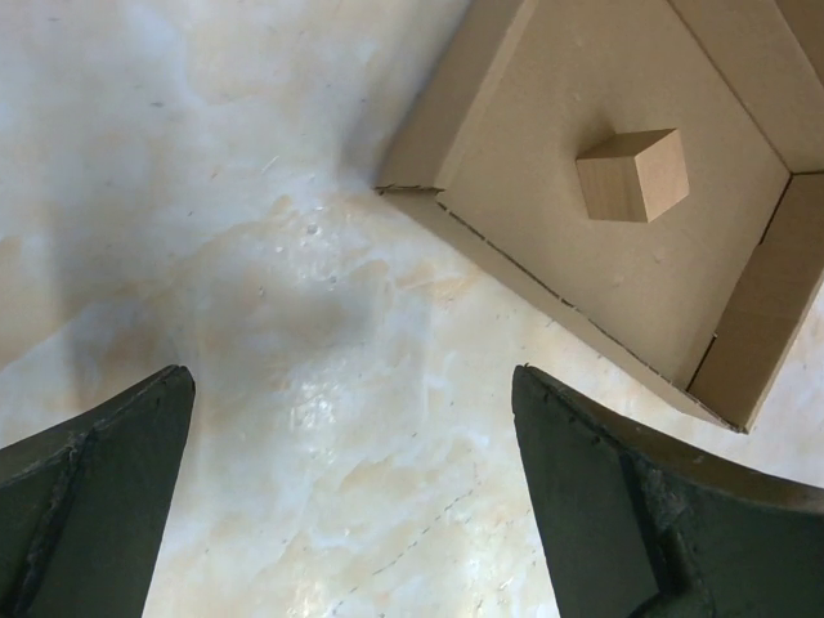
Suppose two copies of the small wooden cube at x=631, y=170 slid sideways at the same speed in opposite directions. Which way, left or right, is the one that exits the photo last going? left
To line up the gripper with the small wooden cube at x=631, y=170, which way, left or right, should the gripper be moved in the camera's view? right
